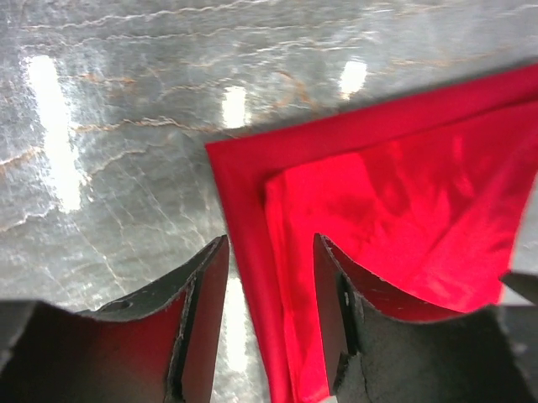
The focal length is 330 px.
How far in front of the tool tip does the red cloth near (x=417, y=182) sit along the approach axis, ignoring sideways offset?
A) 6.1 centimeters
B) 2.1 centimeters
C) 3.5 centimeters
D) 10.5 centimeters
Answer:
A
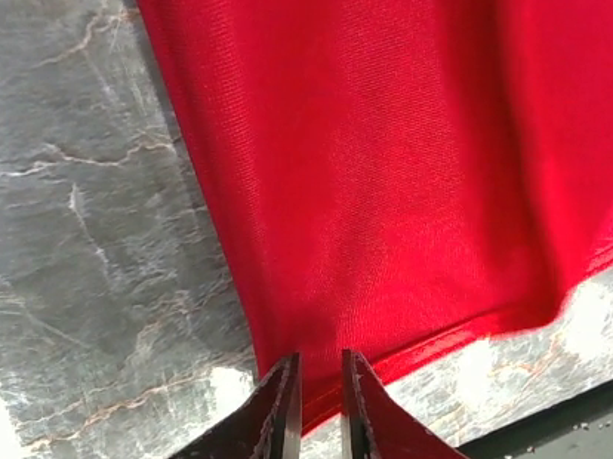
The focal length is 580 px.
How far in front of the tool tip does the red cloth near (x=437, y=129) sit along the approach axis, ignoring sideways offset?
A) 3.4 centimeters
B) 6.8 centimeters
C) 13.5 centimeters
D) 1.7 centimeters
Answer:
A
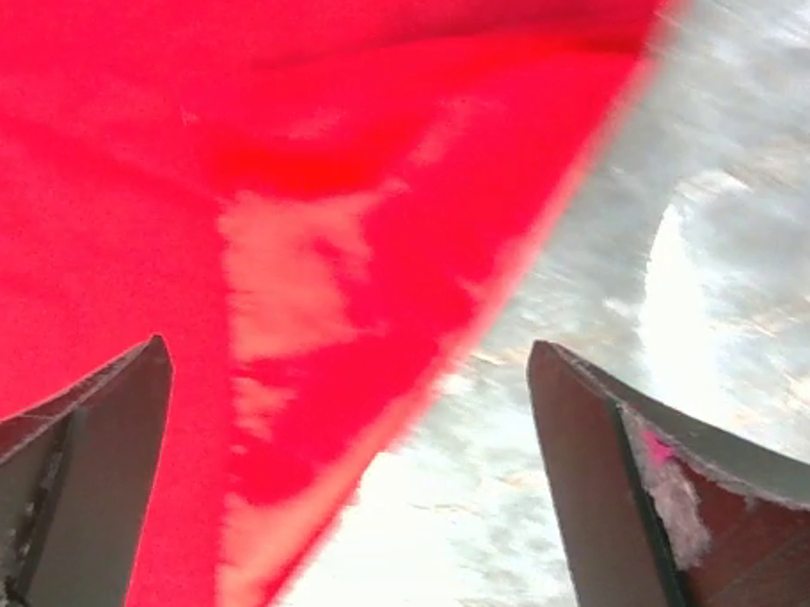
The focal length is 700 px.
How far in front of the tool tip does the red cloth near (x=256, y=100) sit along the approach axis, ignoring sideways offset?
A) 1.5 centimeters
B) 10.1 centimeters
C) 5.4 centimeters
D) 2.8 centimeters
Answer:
B
